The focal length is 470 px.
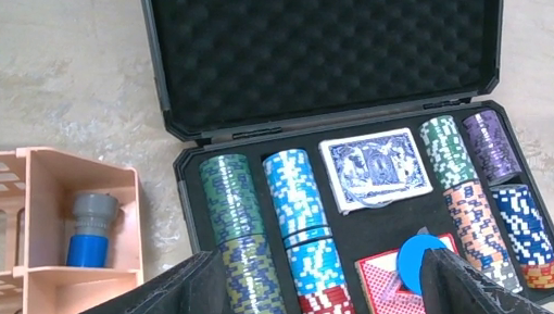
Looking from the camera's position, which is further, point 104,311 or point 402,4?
point 402,4

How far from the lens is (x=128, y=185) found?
16.08 inches

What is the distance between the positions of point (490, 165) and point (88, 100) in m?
0.377

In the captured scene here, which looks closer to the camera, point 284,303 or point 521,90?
point 284,303

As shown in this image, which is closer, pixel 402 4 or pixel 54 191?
pixel 54 191

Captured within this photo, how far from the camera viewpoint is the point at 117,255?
39.4 cm

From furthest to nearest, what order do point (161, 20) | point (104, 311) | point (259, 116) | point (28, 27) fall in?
point (28, 27), point (259, 116), point (161, 20), point (104, 311)

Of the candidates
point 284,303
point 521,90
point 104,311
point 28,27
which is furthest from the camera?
point 521,90

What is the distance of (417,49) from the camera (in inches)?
17.77

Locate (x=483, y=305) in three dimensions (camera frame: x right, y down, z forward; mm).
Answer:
(42, 30, 89)

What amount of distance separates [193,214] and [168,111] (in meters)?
0.082

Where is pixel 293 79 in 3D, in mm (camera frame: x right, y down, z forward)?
(17, -68, 424)

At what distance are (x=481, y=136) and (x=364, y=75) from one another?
0.129 metres

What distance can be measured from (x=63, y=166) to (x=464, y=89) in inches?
14.63

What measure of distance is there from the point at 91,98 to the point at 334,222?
24.7 centimetres

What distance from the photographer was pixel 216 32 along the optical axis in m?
0.398

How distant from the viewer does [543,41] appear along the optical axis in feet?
1.920

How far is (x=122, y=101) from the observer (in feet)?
1.499

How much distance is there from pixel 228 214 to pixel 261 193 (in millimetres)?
37

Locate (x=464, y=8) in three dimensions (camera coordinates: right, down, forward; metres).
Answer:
(0.189, -0.150, 0.454)

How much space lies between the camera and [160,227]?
0.416 m

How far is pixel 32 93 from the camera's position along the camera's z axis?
0.447 metres

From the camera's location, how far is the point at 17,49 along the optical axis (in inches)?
18.18
